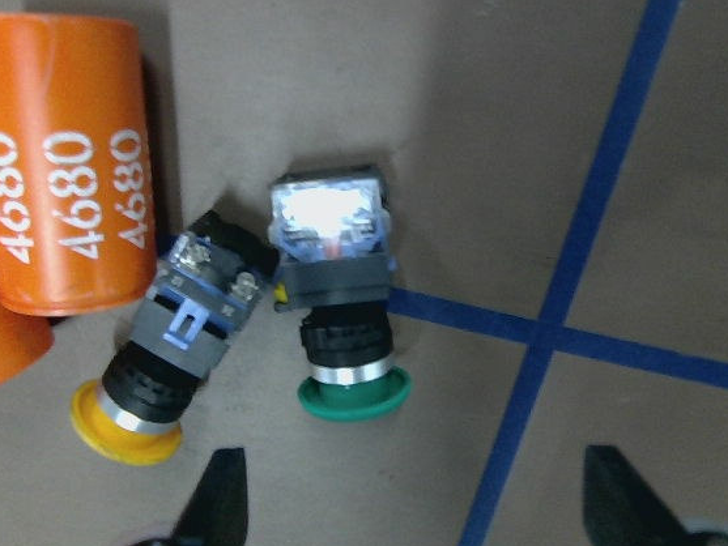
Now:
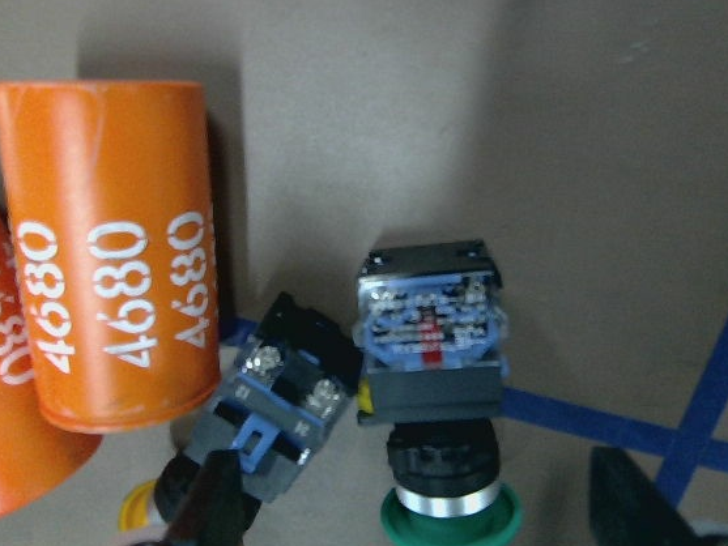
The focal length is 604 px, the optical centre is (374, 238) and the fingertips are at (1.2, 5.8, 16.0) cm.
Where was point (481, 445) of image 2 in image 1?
[376, 325]
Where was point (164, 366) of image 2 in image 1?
[109, 259]
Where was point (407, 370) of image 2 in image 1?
[312, 262]
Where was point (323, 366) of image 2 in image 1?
[244, 260]
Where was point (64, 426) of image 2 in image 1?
[24, 311]
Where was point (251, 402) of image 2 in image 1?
[185, 290]
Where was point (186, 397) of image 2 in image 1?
[128, 289]
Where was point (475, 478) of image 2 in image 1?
[371, 351]
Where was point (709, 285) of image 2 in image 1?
[554, 198]
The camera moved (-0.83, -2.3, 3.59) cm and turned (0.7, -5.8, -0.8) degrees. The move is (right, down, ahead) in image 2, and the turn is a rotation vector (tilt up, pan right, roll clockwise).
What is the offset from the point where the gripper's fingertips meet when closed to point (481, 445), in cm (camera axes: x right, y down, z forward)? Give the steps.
Match in image 1: (376, 325)
Lens distortion: small
Without the rotation = (376, 325) rotated by (-0.7, 5.8, 0.8) degrees = (436, 333)
Parallax in y = 333 − 445 = -112 px
Pixels from centre = 333 − 238 = 95 px
Depth = (focal length × move down − pixels from centre × move ahead) ÷ parallax = (604 × (-2.3) − 95 × 3.59) ÷ (-112) = (-1389.2 − 341.05) ÷ (-112) = -1730.25 ÷ (-112) = 15.4 cm
Right of the camera = (x − centre x) × depth ÷ focal length = (481 − 374) × 15.4 ÷ 604 = 2.7 cm
Down from the camera = (y − centre y) × depth ÷ focal length = (445 − 238) × 15.4 ÷ 604 = 5.3 cm
Offset = (right, down, depth) − fingertips = (2.7, 5.3, 15.4) − (1.2, 5.8, 16.0) = (1.5, -0.5, -0.6) cm
Between the fingers? yes
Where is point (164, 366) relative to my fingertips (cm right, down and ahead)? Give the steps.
Match in image 1: (109, 259)
Lens distortion: small
Without the rotation = (109, 259) rotated by (-0.7, 5.8, 0.8) degrees = (179, 262)
Parallax in y = 262 − 366 = -104 px
Pixels from centre = 262 − 238 = 24 px
Depth = (focal length × move down − pixels from centre × move ahead) ÷ parallax = (604 × (-2.3) − 24 × 3.59) ÷ (-104) = (-1389.2 − 86.16) ÷ (-104) = -1475.36 ÷ (-104) = 14.2 cm
Right of the camera = (x − centre x) × depth ÷ focal length = (164 − 374) × 14.2 ÷ 604 = -4.9 cm
Down from the camera = (y − centre y) × depth ÷ focal length = (366 − 238) × 14.2 ÷ 604 = 3.0 cm
Offset = (right, down, depth) − fingertips = (-4.9, 3.0, 14.2) − (1.2, 5.8, 16.0) = (-6.1, -2.8, -1.8) cm
Between the fingers? no
